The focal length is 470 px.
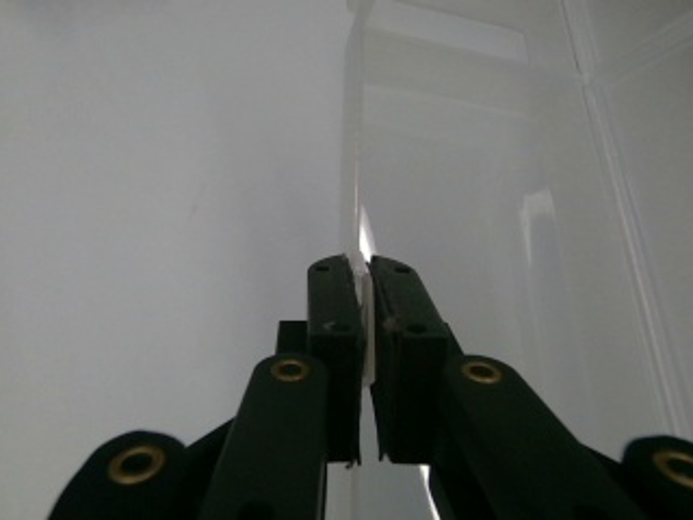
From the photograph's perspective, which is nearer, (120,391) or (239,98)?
(120,391)

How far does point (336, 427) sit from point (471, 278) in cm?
13.6

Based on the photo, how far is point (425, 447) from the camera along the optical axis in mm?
80

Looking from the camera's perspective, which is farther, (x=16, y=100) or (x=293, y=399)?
(x=16, y=100)

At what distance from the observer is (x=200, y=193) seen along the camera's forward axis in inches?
7.69

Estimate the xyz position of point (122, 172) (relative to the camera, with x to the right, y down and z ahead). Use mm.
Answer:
(-96, -38, 194)

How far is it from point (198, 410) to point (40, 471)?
50 mm

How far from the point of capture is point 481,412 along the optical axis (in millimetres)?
65

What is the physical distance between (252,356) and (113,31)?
7.42 inches

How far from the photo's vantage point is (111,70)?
22.0cm

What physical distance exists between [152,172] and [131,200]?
0.017 m

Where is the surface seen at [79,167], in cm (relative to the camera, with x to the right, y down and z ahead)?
(-11.4, -3.9, 19.1)

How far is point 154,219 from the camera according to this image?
186 millimetres

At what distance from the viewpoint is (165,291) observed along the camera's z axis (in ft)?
0.564

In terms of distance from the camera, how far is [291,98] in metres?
0.232

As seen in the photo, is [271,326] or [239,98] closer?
[271,326]

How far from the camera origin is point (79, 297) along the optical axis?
0.540 ft
